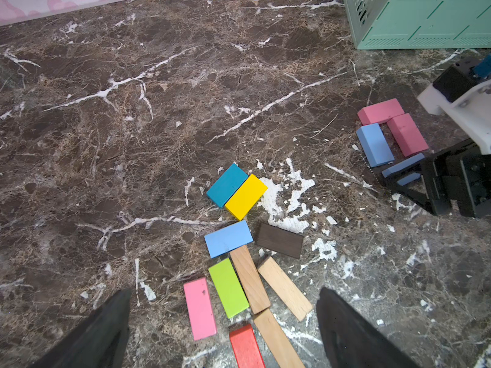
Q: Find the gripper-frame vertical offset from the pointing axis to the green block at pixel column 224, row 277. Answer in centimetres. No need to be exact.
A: down: 13 cm
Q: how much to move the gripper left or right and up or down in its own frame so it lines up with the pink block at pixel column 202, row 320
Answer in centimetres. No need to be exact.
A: left: 3 cm; down: 16 cm
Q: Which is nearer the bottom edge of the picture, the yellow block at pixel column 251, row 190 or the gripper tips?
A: the gripper tips
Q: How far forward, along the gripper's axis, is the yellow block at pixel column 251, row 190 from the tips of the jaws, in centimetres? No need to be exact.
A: 20 cm
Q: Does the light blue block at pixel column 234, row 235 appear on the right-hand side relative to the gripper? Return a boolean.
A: true
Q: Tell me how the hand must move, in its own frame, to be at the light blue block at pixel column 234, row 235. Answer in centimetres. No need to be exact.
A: right: 2 cm; down: 10 cm; forward: 16 cm
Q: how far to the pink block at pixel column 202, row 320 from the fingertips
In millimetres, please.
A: 189 mm
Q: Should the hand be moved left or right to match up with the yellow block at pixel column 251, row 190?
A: right
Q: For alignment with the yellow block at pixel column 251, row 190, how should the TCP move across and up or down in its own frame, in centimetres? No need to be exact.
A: right: 4 cm; down: 5 cm
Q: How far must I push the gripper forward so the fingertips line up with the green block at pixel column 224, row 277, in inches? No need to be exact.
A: 5 in
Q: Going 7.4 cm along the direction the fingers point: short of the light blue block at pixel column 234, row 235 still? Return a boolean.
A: true
